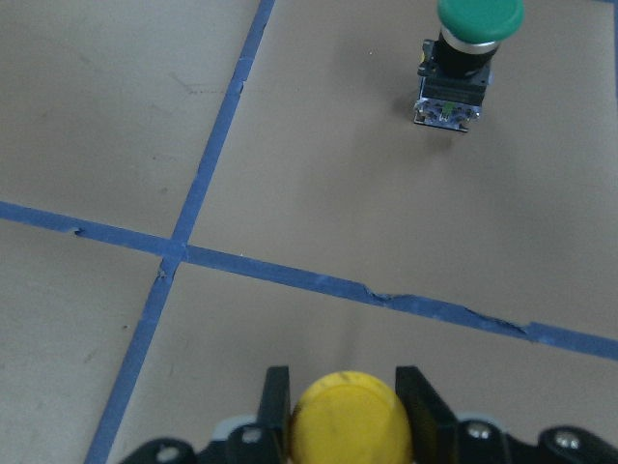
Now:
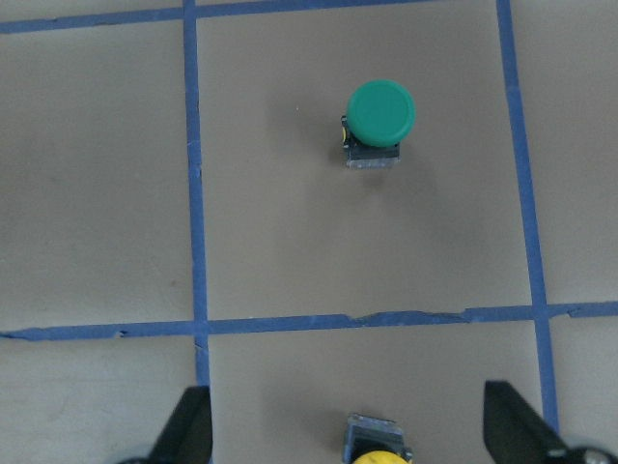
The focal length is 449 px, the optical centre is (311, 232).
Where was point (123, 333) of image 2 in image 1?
[79, 230]
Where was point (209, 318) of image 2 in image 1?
[189, 242]
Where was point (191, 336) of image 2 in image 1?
[159, 257]
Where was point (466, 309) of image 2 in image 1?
[532, 323]
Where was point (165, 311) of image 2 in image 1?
[140, 220]
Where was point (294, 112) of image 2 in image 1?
[365, 56]
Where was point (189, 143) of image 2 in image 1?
[241, 58]
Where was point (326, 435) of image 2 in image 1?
hidden
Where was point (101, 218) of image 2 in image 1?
[114, 105]
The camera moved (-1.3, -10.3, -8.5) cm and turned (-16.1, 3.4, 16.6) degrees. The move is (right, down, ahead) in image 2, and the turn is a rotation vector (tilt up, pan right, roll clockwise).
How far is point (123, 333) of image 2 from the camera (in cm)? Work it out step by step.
In image 1: (79, 230)
Lens distortion: small
Corrected for the turn = (79, 230) rotated by (16.1, -3.4, -16.6) degrees = (30, 176)
Shift in y = 176 − 333 = -157 px
Pixels from centre = 176 − 232 = -56 px
Depth = (focal length × move down − pixels from centre × move ahead) / shift = (449 × (-10.3) − (-56) × (-8.5)) / (-157) = (-4624.7 − 476) / (-157) = -5100.7 / (-157) = 32.5 cm
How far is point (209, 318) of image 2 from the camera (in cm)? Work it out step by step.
In image 1: (189, 242)
Lens distortion: small
Corrected for the turn = (189, 242) rotated by (16.1, -3.4, -16.6) degrees = (147, 155)
Shift in y = 155 − 318 = -163 px
Pixels from centre = 155 − 232 = -77 px
Depth = (focal length × move down − pixels from centre × move ahead) / shift = (449 × (-10.3) − (-77) × (-8.5)) / (-163) = (-4624.7 − 654.5) / (-163) = -5279.2 / (-163) = 32.4 cm
